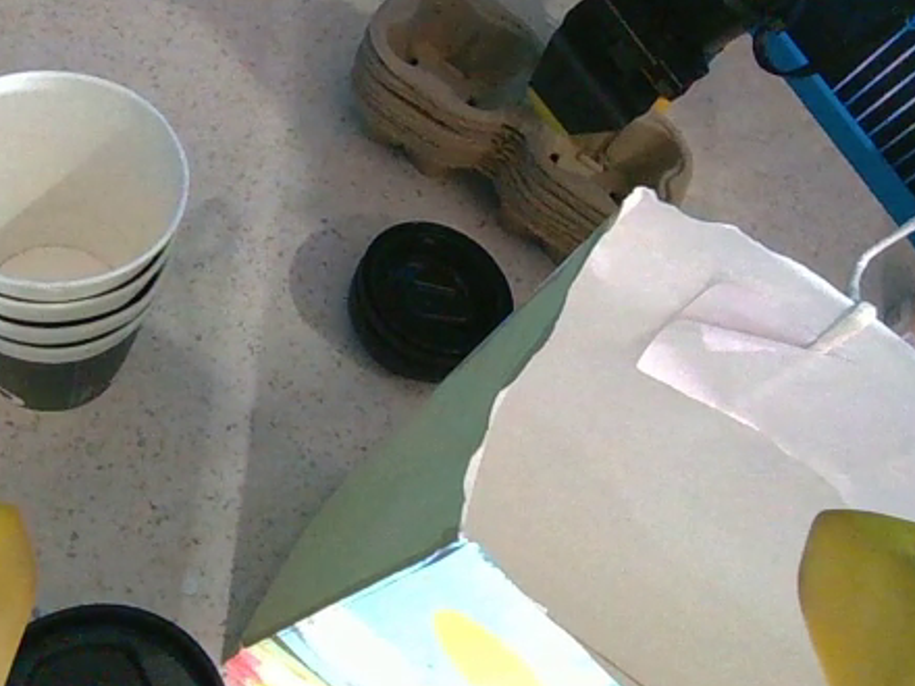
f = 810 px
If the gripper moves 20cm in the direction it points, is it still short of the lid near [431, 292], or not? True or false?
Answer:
True.
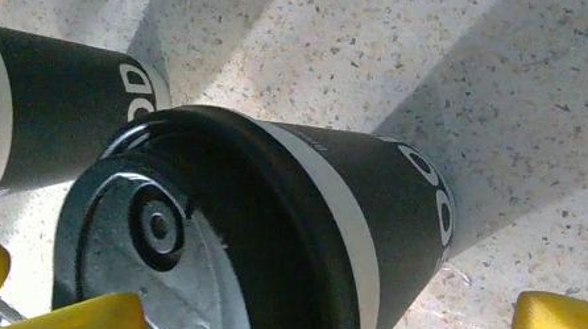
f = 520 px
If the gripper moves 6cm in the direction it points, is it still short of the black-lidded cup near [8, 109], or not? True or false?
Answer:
True.
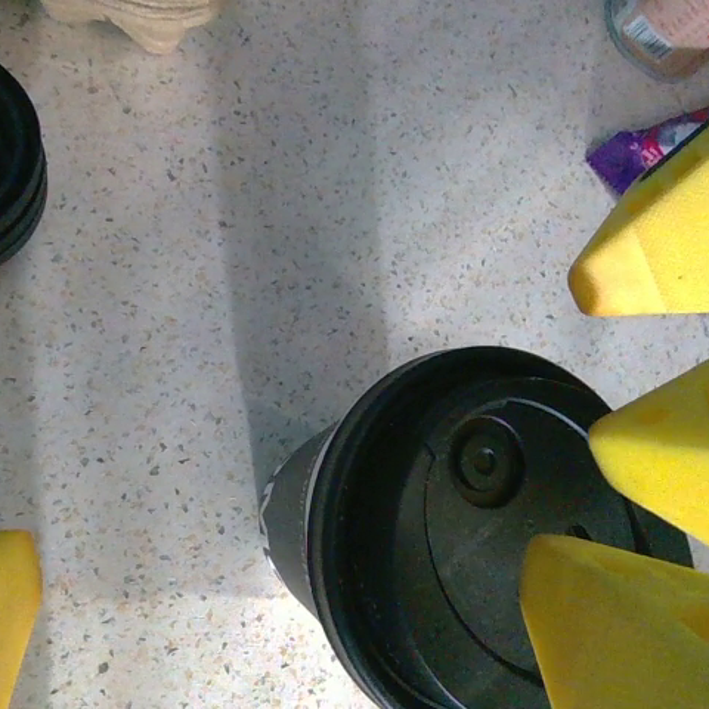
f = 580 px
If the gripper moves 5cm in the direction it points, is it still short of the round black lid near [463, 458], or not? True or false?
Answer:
False.
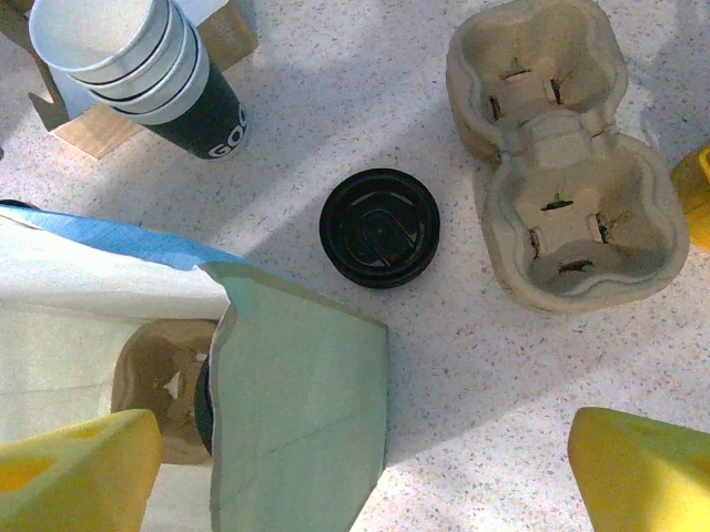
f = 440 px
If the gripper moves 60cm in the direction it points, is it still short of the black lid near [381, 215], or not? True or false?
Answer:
False.
